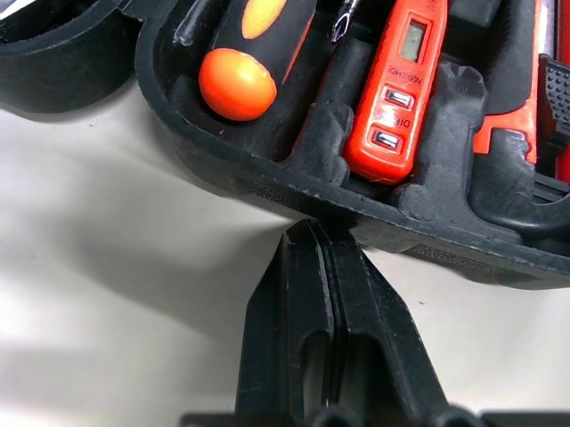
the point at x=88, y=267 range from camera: 9.2 centimeters
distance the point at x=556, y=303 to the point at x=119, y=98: 14.7 centimeters
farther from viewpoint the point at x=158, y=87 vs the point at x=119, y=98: the point at x=119, y=98
